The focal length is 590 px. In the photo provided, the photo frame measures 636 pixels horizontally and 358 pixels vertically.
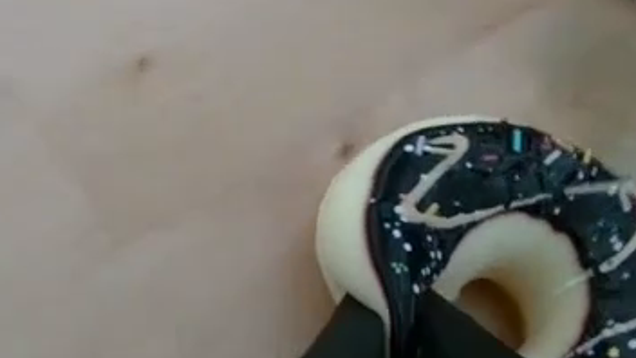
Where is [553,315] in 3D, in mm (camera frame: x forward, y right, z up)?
(117, 48, -28)

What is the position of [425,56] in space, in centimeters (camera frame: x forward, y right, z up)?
(15.8, 2.9, 3.2)

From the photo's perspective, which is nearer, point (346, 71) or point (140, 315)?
point (140, 315)

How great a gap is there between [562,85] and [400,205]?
81mm

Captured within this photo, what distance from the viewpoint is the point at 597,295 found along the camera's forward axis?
0.116m

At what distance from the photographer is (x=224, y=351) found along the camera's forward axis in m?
0.114

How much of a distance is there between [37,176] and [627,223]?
0.407 ft

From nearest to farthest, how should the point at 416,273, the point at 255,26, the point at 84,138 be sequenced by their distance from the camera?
the point at 416,273 → the point at 84,138 → the point at 255,26

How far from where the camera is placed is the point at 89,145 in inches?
4.98

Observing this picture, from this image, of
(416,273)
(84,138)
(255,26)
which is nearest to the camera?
(416,273)

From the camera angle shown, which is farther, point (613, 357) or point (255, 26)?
point (255, 26)

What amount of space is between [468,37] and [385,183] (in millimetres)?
72

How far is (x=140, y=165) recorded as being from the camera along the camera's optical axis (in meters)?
0.127

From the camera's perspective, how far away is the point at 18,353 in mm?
106

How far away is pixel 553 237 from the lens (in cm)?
11.8

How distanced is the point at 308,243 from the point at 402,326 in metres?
0.039

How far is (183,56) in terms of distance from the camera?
5.57 inches

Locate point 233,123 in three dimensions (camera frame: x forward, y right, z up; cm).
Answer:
(13.6, -1.9, 1.3)

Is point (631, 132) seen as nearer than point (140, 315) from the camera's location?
No

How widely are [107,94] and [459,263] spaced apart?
8.5cm

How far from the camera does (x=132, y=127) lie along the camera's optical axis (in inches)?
5.14

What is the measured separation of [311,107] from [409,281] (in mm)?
56

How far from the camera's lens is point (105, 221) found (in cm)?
12.0
